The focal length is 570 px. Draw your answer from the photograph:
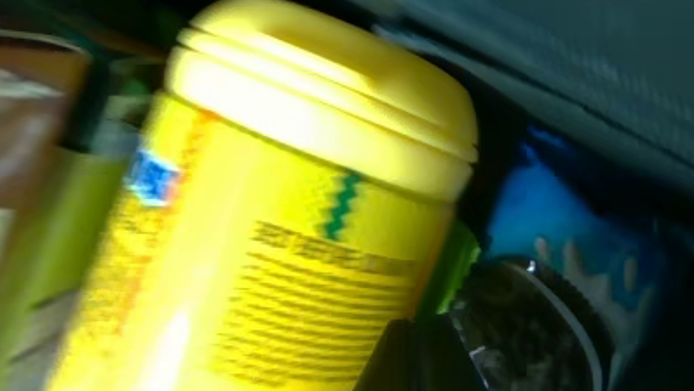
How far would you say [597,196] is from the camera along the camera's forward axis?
3.95 inches

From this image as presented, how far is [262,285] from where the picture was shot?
0.083 meters

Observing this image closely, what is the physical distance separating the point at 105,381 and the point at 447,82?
0.068m

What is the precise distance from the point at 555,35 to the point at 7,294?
0.306 ft

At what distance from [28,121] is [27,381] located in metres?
0.059

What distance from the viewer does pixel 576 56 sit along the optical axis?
63 mm

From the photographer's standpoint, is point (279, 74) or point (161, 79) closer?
point (279, 74)

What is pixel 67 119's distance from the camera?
3.46 inches

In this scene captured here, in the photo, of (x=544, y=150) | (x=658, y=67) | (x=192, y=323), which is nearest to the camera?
(x=658, y=67)

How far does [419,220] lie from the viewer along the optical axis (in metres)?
0.087

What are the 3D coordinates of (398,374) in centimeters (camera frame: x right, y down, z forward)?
(0.7, 2.3, 7.3)

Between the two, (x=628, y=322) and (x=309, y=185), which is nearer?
(x=309, y=185)

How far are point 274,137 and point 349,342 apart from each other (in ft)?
0.108

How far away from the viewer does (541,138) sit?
10.5 centimetres

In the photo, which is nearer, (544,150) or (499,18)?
(499,18)

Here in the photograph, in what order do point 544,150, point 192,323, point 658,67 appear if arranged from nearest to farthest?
point 658,67
point 192,323
point 544,150

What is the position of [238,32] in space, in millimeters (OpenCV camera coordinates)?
(-15, -23, 81)

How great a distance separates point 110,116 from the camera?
0.095m

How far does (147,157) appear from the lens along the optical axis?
0.290 ft

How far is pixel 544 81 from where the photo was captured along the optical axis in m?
0.065

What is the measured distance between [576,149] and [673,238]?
24 millimetres

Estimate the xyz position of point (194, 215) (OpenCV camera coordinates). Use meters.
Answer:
(-0.021, 0.003, 0.083)

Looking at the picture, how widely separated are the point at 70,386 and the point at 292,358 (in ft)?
0.119
